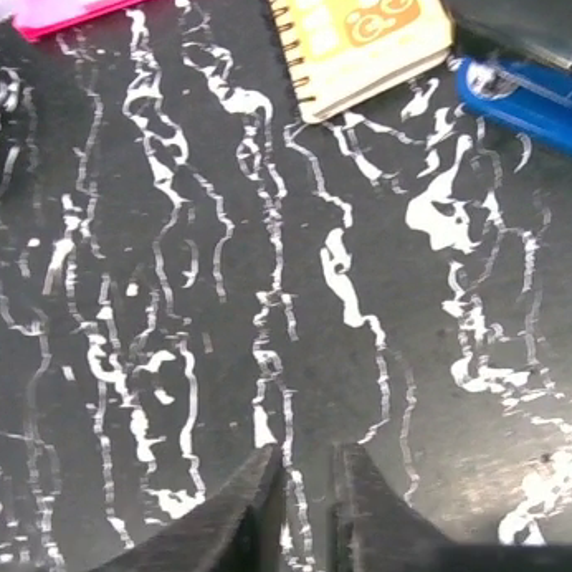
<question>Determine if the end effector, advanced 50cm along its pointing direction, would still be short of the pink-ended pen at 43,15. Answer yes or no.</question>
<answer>no</answer>
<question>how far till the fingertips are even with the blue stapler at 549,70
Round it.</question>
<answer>approx. 16cm</answer>
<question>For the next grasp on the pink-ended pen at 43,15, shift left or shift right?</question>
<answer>left</answer>
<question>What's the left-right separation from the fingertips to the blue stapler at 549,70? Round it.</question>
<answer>right: 9cm</answer>
